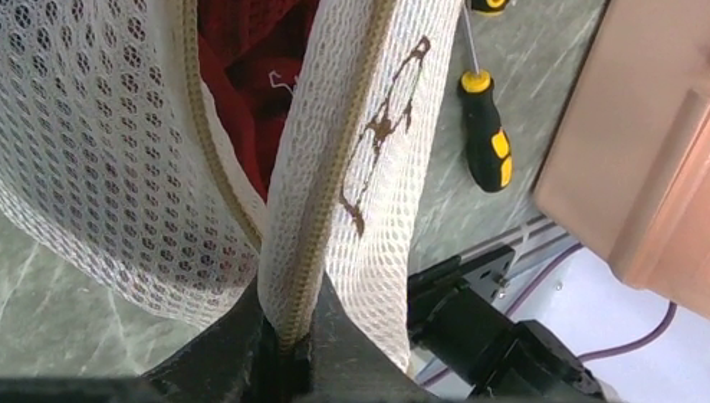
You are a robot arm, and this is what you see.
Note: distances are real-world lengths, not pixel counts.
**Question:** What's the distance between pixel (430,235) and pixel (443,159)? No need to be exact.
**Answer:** 7cm

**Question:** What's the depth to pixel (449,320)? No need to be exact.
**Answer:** Roughly 50cm from the viewpoint.

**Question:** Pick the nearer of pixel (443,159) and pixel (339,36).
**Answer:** Pixel (339,36) is closer.

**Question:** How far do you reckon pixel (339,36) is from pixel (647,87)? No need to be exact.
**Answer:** approx 41cm

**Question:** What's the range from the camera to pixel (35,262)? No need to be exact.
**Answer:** About 24cm.

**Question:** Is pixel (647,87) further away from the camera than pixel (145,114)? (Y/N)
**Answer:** Y

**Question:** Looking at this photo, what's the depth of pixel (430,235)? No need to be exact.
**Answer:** Looks like 47cm.

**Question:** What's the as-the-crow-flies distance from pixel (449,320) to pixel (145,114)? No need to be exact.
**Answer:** Best guess: 41cm.

